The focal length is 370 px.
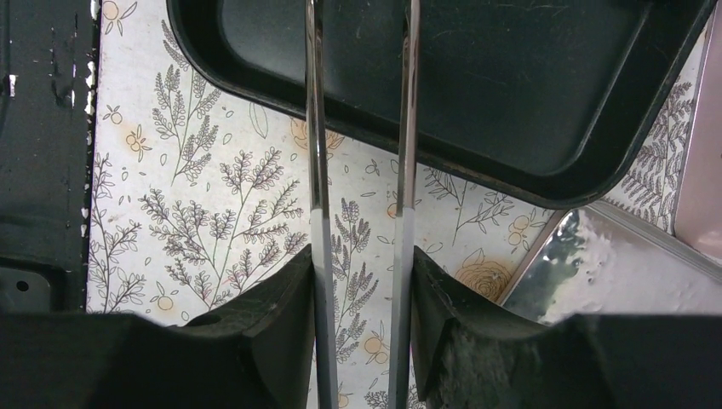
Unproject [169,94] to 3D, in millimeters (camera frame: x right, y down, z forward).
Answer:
(-102, -60, 192)

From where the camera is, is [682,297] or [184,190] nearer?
[184,190]

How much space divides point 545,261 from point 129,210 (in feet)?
0.808

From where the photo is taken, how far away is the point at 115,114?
193 mm

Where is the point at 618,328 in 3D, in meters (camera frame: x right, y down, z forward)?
(0.023, 0.011, 0.033)

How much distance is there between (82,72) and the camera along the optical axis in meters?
0.187

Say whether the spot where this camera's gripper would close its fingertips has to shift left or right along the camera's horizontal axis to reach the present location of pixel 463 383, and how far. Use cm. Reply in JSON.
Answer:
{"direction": "right", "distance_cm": 1.7}

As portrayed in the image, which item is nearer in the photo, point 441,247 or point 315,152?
point 315,152

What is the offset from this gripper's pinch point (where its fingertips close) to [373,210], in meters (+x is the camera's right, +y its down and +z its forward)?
(0.006, -0.017, 0.065)

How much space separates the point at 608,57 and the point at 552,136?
1.99 inches

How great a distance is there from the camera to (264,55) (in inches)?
7.46

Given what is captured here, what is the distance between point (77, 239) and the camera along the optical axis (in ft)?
0.677

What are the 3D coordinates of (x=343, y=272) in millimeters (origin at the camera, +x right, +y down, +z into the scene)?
(-13, 38, 223)

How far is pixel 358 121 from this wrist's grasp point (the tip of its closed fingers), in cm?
7.4

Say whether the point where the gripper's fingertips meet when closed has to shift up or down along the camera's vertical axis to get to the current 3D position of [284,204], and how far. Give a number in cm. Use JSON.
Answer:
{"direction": "up", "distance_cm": 2.1}

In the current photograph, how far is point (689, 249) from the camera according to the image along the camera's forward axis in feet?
0.746

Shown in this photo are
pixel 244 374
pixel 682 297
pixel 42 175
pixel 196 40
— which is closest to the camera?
pixel 244 374

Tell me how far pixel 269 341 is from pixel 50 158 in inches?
8.05

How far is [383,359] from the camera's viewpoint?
23.9 centimetres

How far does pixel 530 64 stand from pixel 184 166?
0.647 ft

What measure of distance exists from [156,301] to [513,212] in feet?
0.725

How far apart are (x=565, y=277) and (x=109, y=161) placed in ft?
0.904

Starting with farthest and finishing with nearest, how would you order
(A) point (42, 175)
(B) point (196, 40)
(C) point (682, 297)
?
1. (C) point (682, 297)
2. (A) point (42, 175)
3. (B) point (196, 40)

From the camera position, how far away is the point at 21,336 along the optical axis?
33mm

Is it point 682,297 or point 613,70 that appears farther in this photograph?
point 682,297

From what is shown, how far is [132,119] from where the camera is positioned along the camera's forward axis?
0.637 ft

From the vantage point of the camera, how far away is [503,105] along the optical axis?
0.203m
